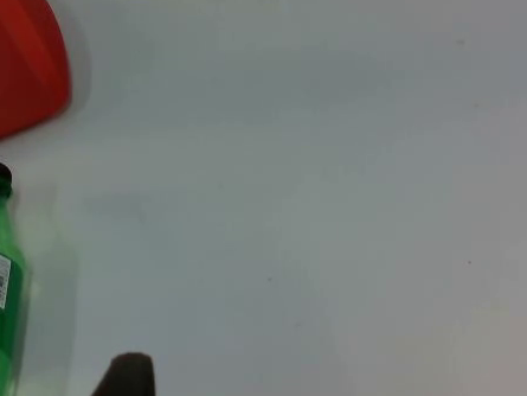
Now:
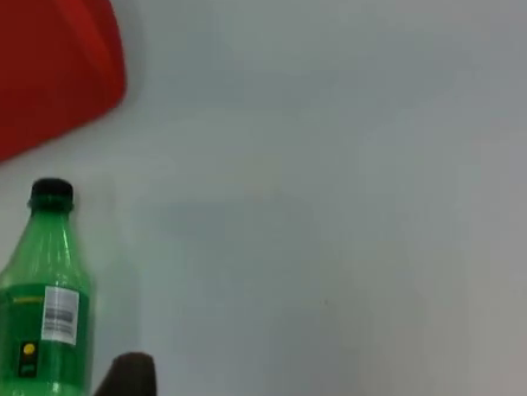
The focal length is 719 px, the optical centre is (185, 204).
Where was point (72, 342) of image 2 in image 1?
[1, 305]
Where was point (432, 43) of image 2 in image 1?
[364, 56]
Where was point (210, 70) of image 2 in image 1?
[153, 81]
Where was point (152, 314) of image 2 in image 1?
[89, 295]
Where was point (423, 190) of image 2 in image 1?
[362, 176]
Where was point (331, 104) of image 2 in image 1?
[270, 107]
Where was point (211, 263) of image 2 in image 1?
[152, 246]
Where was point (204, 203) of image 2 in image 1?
[146, 193]
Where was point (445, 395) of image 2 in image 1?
[393, 359]
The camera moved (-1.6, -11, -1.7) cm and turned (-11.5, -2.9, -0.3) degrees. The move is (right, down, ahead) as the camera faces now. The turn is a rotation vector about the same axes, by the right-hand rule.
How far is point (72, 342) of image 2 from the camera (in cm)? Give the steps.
Same point in image 1: (1, 305)
Lens distortion: small
With the camera's turn undone = (1, 305) rotated by (11.5, 2.9, 0.3) degrees = (41, 159)
Disparity in y = 159 - 342 = -183 px
Pixels from centre = 159 - 204 = -45 px
Depth = (focal length * move down - pixels from centre * move ahead) / disparity = (719 * (-11) - (-45) * (-1.7)) / (-183) = (-7909 - 76.5) / (-183) = -7985.5 / (-183) = 43.6 cm
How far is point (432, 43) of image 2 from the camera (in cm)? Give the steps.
Same point in image 1: (364, 56)
Lens distortion: small
With the camera's turn undone = (364, 56) rotated by (11.5, 2.9, 0.3) degrees = (418, -106)
Disparity in y = -106 - 43 = -149 px
Pixels from centre = -106 - 204 = -310 px
Depth = (focal length * move down - pixels from centre * move ahead) / disparity = (719 * (-11) - (-310) * (-1.7)) / (-149) = (-7909 - 527) / (-149) = -8436 / (-149) = 56.6 cm
